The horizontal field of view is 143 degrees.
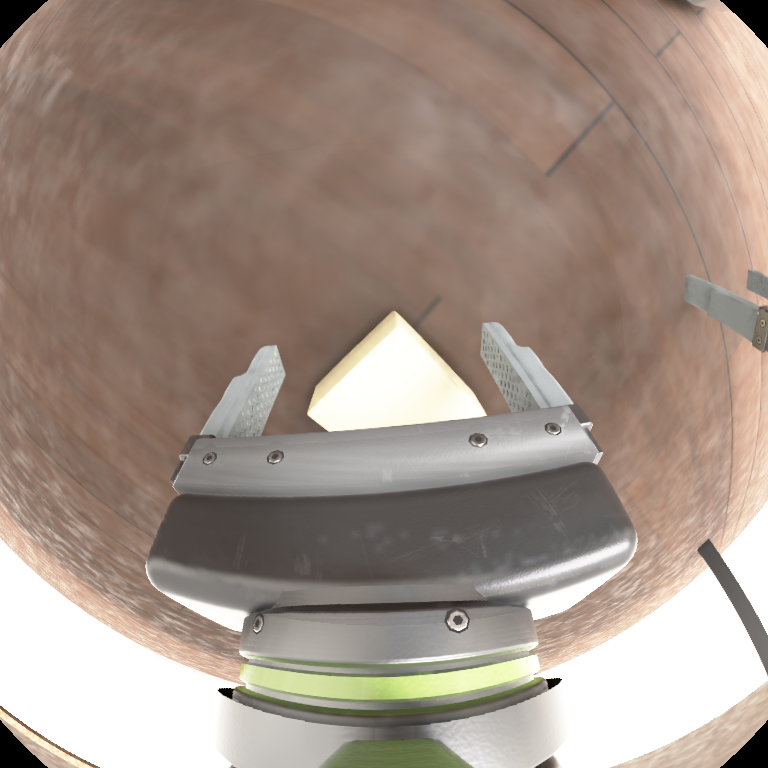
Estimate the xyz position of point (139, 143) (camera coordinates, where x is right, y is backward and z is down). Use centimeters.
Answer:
(-18.4, -12.7, -18.1)

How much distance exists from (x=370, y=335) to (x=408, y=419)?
0.195 feet

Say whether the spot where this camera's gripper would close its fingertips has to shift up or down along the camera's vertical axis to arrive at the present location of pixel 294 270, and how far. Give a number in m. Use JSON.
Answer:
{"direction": "up", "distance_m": 0.055}

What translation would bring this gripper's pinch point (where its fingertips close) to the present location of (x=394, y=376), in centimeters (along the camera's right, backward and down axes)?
(0.8, -1.5, 1.5)

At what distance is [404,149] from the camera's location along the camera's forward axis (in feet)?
0.500

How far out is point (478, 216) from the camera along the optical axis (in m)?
0.173

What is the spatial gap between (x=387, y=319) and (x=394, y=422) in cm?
6.6

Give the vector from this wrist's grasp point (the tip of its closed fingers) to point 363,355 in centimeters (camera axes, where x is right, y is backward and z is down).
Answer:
(-1.0, -1.4, 0.2)

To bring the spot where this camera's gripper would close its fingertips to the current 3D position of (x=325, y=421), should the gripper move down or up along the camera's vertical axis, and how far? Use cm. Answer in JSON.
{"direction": "down", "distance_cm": 4.2}

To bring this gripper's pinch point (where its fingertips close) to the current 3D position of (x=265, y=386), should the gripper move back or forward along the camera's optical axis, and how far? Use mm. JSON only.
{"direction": "back", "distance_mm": 24}

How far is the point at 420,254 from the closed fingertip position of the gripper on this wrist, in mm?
72

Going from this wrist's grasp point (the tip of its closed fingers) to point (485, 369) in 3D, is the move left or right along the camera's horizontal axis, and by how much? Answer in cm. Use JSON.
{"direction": "right", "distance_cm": 7.8}

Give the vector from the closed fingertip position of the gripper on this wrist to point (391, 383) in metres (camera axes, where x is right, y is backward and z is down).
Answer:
(0.007, -0.017, 0.019)

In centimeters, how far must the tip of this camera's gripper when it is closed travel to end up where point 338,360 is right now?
6.0

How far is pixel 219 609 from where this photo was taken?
4.6 centimetres

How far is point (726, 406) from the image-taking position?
26.5cm

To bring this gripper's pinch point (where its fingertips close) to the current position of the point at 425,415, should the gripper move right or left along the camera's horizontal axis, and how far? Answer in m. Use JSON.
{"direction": "right", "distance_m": 0.028}

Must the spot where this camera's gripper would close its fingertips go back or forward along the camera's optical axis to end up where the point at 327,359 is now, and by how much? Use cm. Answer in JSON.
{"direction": "forward", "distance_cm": 5.2}

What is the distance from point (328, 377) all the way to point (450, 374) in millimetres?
82

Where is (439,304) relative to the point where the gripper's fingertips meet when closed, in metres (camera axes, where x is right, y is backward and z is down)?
(0.039, -0.037, -0.034)
